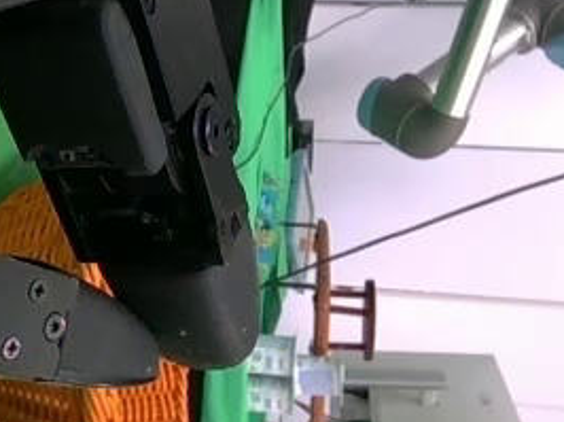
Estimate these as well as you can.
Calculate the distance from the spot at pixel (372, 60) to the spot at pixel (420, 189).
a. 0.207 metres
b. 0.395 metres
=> b. 0.395 metres
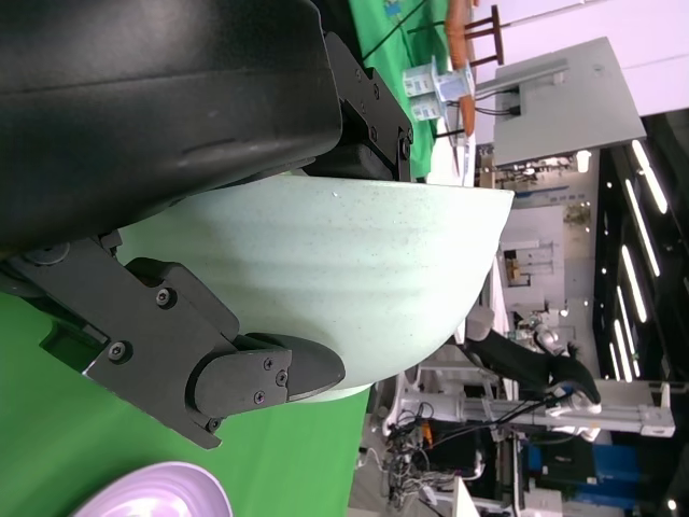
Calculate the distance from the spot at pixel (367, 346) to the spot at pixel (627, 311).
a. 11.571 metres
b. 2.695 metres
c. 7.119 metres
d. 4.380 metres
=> c. 7.119 metres
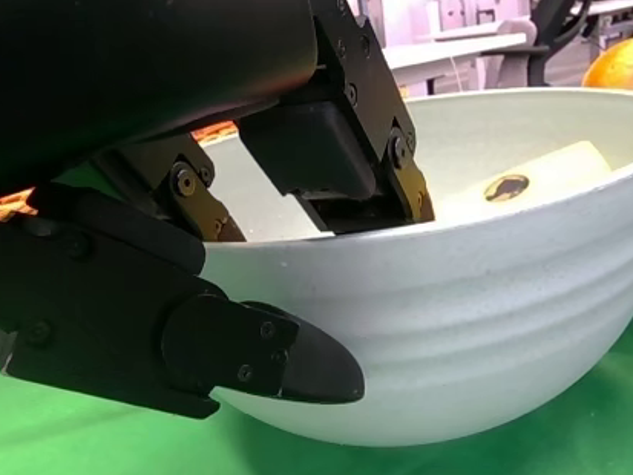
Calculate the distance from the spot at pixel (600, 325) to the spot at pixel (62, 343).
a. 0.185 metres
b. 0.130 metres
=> b. 0.130 metres
